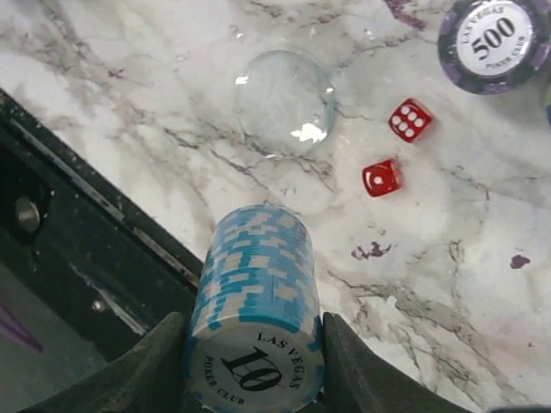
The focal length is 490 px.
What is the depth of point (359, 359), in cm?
10.1
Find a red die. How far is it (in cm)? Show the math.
Location: (411, 120)
Endpoints: (397, 108), (421, 132)
Size in pixels = √((421 - 397)² + (132 - 108)²) = 34 px
Real size ≈ 1.7 cm
Distance = focal length × real size / size in pixels = 490 × 1.7 / 34 = 24.5 cm
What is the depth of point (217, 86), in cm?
30.9
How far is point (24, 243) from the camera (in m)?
0.440
